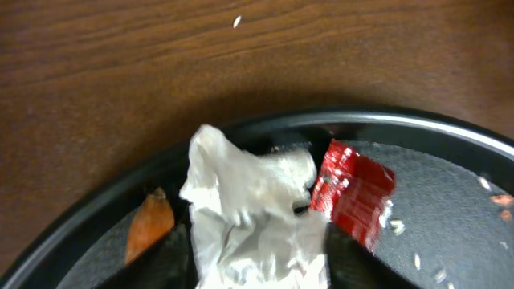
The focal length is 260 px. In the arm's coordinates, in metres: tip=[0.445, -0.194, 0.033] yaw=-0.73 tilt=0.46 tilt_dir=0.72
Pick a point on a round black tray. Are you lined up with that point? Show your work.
Round black tray: pixel (439, 152)
Going straight down, the gripper lands at: (253, 224)
Offset right in the image ≈ 0.096 m
Offset up in the image ≈ 0.031 m
Image right, in the arm's axes = (cos(yaw), sin(yaw)) = (cos(-0.73), sin(-0.73)) = (0.745, -0.667)
Image up, in the arm's axes = (-sin(yaw), cos(yaw)) = (0.667, 0.745)
Move = offset right · image right + offset up · image up = 0.096 · (0.745, -0.667) + 0.031 · (0.667, 0.745) = (0.092, -0.041) m
Target = tip + move = (0.445, -0.194) + (0.092, -0.041) = (0.537, -0.235) m
Distance to move = √(0.092² + (-0.041)²) = 0.101 m
Lined up (within 0.02 m)? 0.101 ≥ 0.02, so no
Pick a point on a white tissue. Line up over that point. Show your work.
White tissue: pixel (258, 244)
Going straight down, the gripper lands at: (253, 224)
Offset right in the image ≈ 0.002 m
Offset up in the image ≈ -0.007 m
Image right, in the arm's axes = (cos(yaw), sin(yaw)) = (cos(-0.73), sin(-0.73)) = (0.745, -0.667)
Image up, in the arm's axes = (-sin(yaw), cos(yaw)) = (0.667, 0.745)
Move = offset right · image right + offset up · image up = 0.002 · (0.745, -0.667) + (-0.007) · (0.667, 0.745) = (-0.003, -0.007) m
Target = tip + move = (0.445, -0.194) + (-0.003, -0.007) = (0.442, -0.201) m
Distance to move = √((-0.003)² + (-0.007)²) = 0.008 m
Lined up already (within 0.02 m)? 0.008 < 0.02, so yes
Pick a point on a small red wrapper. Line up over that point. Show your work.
Small red wrapper: pixel (352, 193)
Going straight down, the gripper lands at: (253, 224)
Offset right in the image ≈ 0.046 m
Offset up in the image ≈ 0.012 m
Image right, in the arm's axes = (cos(yaw), sin(yaw)) = (cos(-0.73), sin(-0.73)) = (0.745, -0.667)
Image up, in the arm's axes = (-sin(yaw), cos(yaw)) = (0.667, 0.745)
Move = offset right · image right + offset up · image up = 0.046 · (0.745, -0.667) + 0.012 · (0.667, 0.745) = (0.042, -0.022) m
Target = tip + move = (0.445, -0.194) + (0.042, -0.022) = (0.487, -0.216) m
Distance to move = √(0.042² + (-0.022)²) = 0.047 m
Lined up already (within 0.02 m)? 0.047 ≥ 0.02, so no
